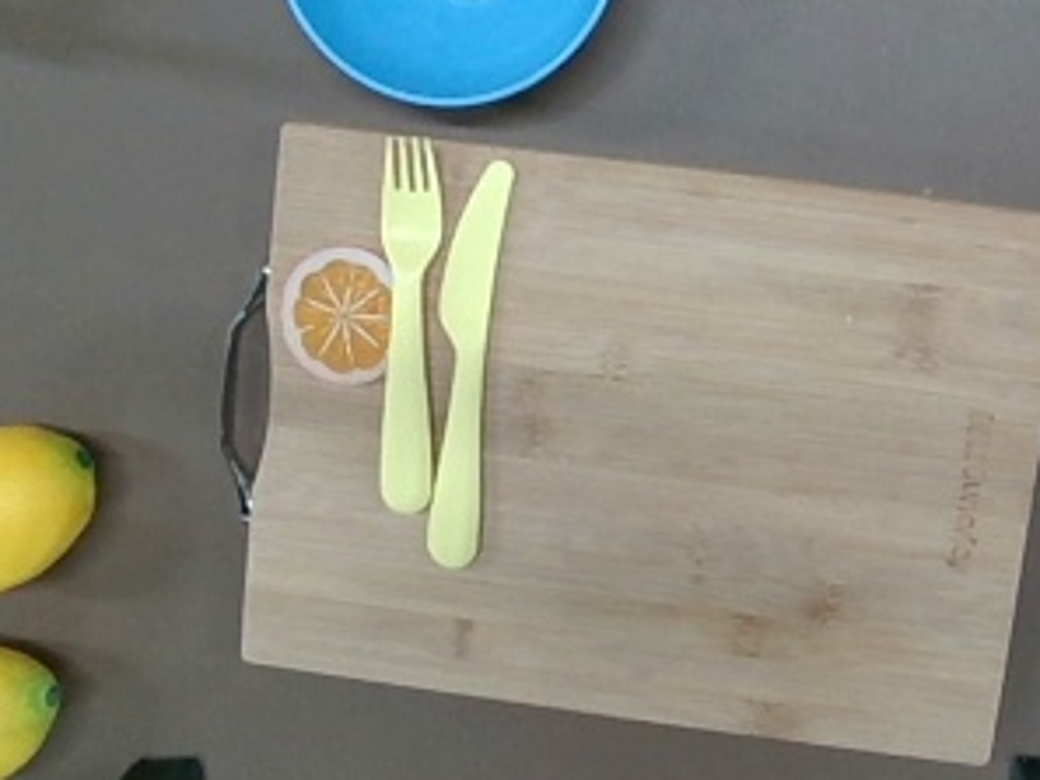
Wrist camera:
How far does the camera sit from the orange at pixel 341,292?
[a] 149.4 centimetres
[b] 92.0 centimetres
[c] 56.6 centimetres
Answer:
[c]
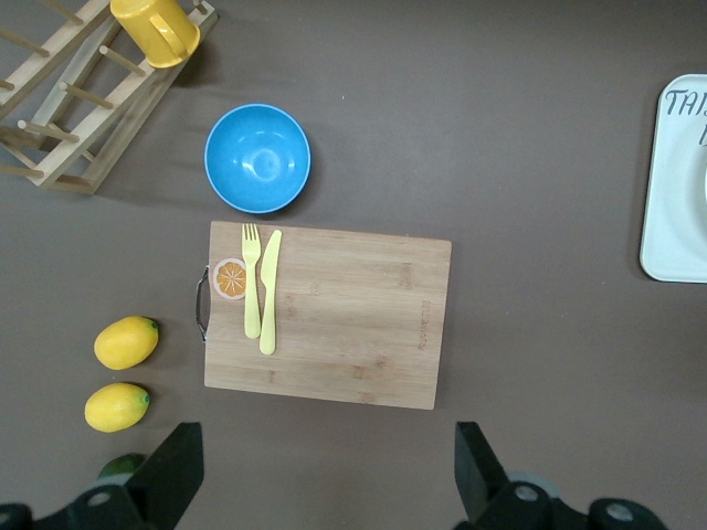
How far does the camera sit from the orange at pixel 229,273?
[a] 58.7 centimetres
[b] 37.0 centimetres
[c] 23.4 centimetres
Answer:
[a]
